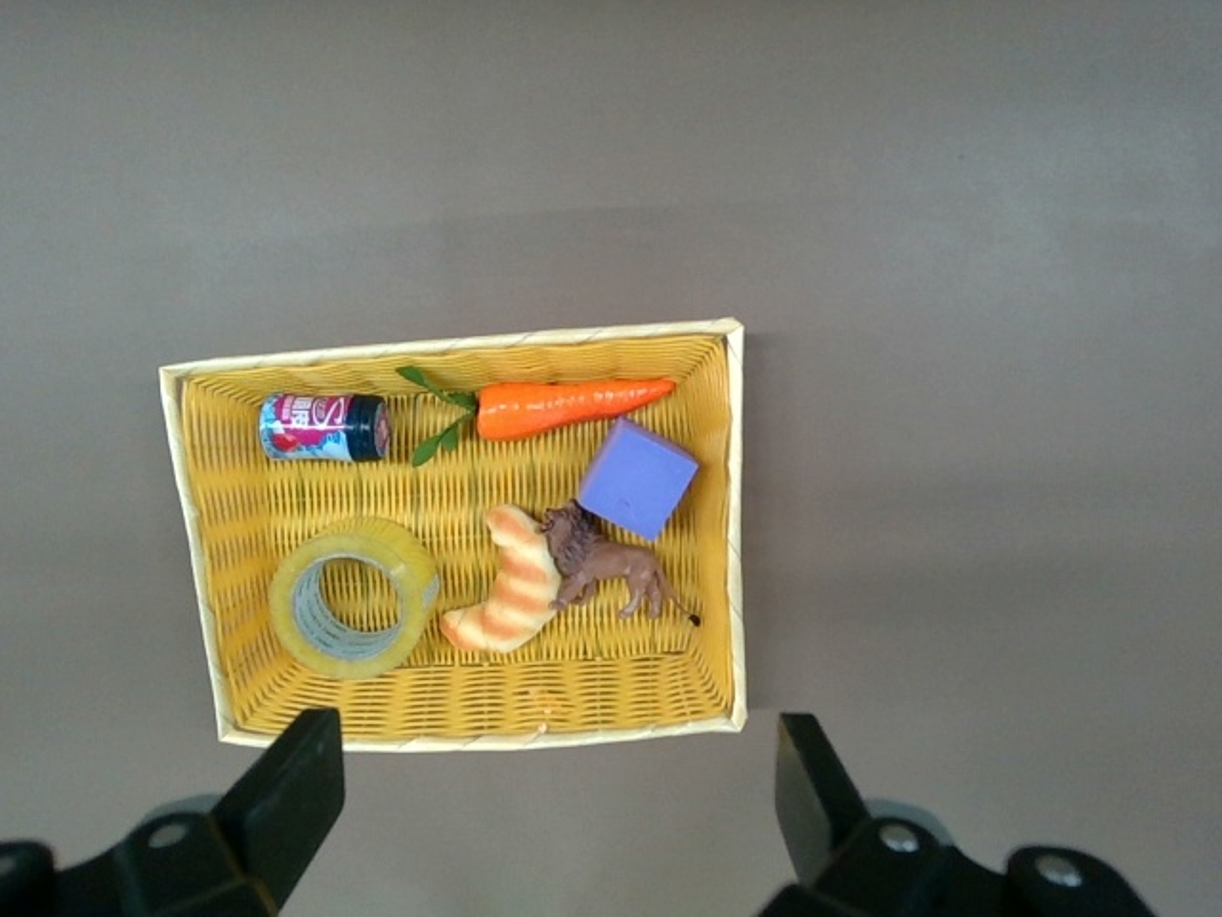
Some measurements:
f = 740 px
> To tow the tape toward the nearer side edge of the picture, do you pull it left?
yes
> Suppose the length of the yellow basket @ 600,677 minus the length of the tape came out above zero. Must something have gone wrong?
no
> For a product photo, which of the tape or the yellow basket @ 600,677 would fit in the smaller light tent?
the tape
